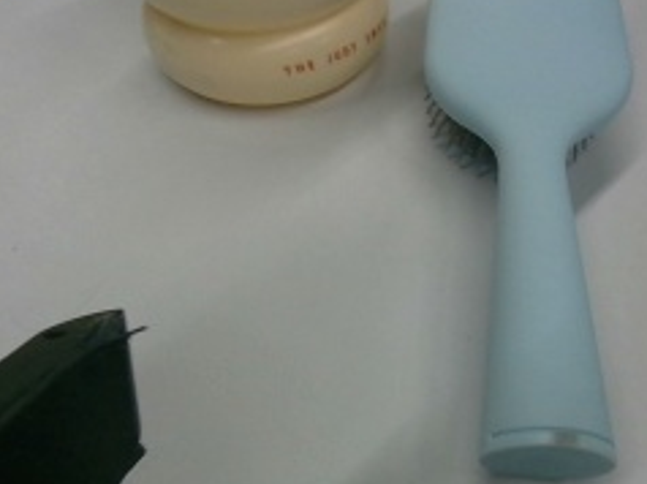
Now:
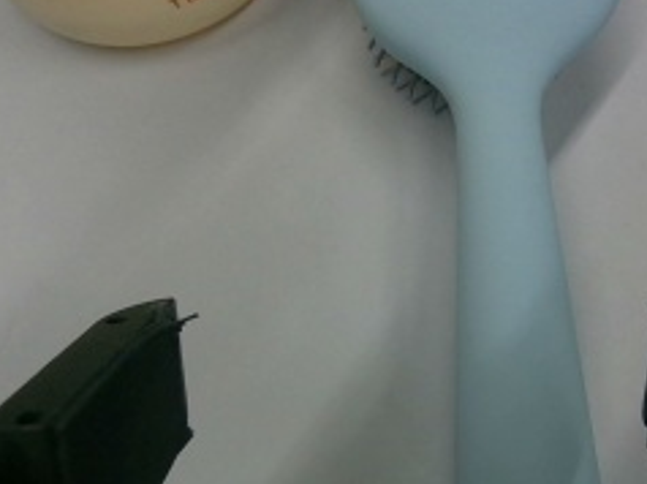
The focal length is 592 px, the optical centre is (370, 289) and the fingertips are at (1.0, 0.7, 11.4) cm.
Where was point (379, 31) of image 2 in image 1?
[439, 92]
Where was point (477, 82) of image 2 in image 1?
[515, 134]
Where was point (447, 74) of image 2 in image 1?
[491, 126]
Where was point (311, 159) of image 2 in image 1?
[374, 196]
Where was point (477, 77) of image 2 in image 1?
[515, 129]
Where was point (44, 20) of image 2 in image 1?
[179, 75]
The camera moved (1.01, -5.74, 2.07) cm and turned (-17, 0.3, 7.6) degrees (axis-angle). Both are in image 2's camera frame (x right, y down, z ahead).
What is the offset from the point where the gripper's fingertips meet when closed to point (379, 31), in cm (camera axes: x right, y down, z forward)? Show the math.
Same point in image 1: (439, 92)
Lens distortion: small
Without the rotation = (439, 92) rotated by (17, -0.3, -7.6) degrees = (403, -140)
Disparity in y = -140 - 31 = -171 px
Pixels from centre = -140 - 289 = -429 px
Depth = (focal length * move down - pixels from centre * move ahead) / disparity = (592 * (-5.74) - (-429) * 2.07) / (-171) = (-3398.08 - (-888.03)) / (-171) = -2510.05 / (-171) = 14.7 cm
Right of the camera = (x - centre x) * depth / focal length = (379 - 370) * 14.7 / 592 = 0.2 cm
Down from the camera = (y - centre y) * depth / focal length = (31 - 289) * 14.7 / 592 = -6.4 cm
From the fingertips = (right, down, depth) - fingertips = (0.2, -6.4, 14.7) - (1.0, 0.7, 11.4) = (-0.8, -7.1, 3.3) cm
Between the fingers? no
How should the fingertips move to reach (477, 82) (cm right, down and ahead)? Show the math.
Same point in image 1: (515, 134)
Lens distortion: small
Without the rotation = (515, 134) rotated by (17, -0.3, -7.6) degrees = (494, -97)
Disparity in y = -97 - 82 = -179 px
Pixels from centre = -97 - 289 = -386 px
Depth = (focal length * move down - pixels from centre * move ahead) / disparity = (592 * (-5.74) - (-386) * 2.07) / (-179) = (-3398.08 - (-799.02)) / (-179) = -2599.06 / (-179) = 14.5 cm
Right of the camera = (x - centre x) * depth / focal length = (477 - 370) * 14.5 / 592 = 2.6 cm
Down from the camera = (y - centre y) * depth / focal length = (82 - 289) * 14.5 / 592 = -5.1 cm
From the fingertips = (right, down, depth) - fingertips = (2.6, -5.1, 14.5) - (1.0, 0.7, 11.4) = (1.6, -5.8, 3.1) cm
Between the fingers? no
